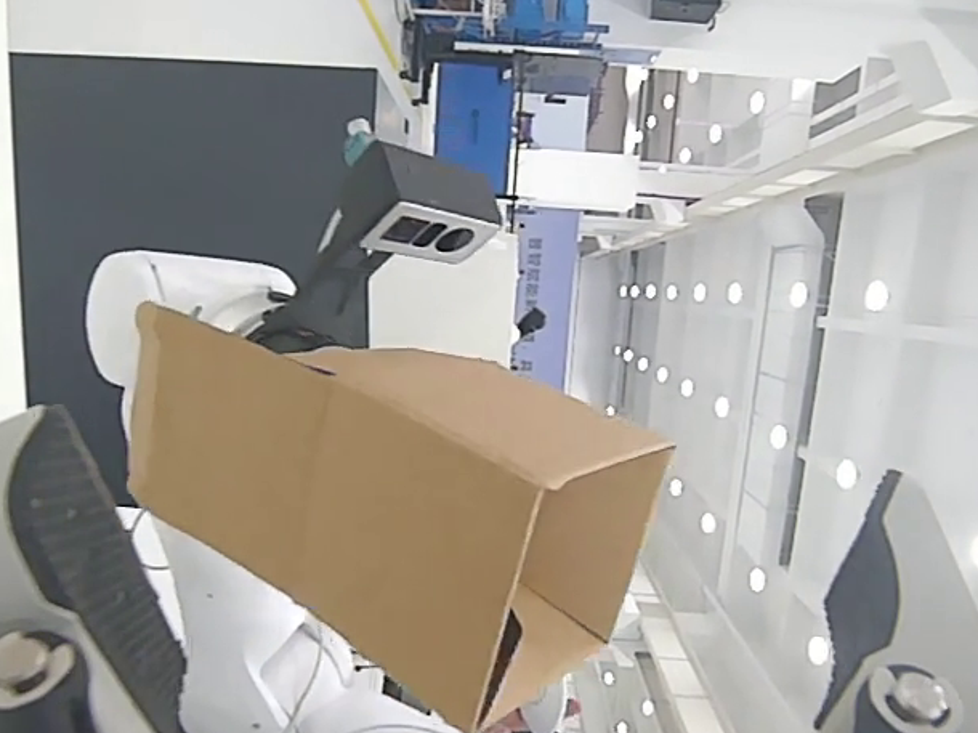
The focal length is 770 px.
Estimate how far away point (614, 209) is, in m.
7.52
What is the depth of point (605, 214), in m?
7.82
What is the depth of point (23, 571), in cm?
7.9
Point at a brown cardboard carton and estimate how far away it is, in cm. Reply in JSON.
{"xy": [456, 515], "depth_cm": 20.7}
